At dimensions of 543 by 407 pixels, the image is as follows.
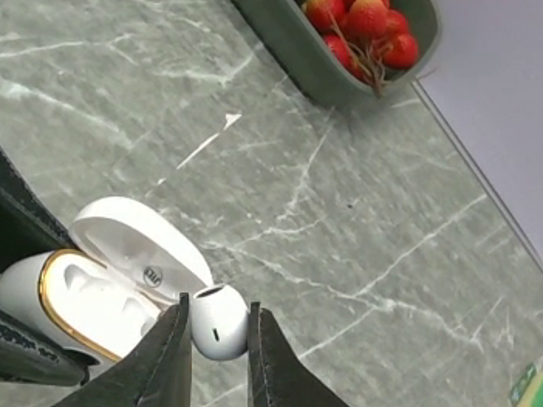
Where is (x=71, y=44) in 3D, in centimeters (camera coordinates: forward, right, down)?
(46.6, -15.3, -12.1)

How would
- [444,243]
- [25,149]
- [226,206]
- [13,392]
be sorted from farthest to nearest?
[444,243], [226,206], [25,149], [13,392]

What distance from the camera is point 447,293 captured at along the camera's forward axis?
2.171ft

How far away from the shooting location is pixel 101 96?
46.5 centimetres

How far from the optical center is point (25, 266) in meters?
0.157

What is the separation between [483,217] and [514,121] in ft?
0.403

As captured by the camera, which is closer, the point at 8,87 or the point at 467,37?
the point at 8,87

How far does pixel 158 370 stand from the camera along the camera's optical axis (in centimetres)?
9.9

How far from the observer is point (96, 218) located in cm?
16.0

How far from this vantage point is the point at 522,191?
2.652 feet

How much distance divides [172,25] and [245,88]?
0.282 ft

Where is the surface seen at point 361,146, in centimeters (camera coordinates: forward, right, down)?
(65.5, 9.4, -6.0)

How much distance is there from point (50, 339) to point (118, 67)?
36.5cm

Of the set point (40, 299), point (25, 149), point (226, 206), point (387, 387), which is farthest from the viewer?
point (387, 387)

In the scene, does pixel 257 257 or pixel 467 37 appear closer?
pixel 257 257

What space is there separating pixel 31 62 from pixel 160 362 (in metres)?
0.390

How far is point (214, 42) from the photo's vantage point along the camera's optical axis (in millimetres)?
568

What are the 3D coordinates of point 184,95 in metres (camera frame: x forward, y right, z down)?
(0.521, -0.074, -0.091)

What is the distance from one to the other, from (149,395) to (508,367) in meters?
0.679

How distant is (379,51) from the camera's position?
2.089ft

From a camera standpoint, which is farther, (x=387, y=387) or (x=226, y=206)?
(x=387, y=387)

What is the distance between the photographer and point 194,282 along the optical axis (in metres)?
0.182

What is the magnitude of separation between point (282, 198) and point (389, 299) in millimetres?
150
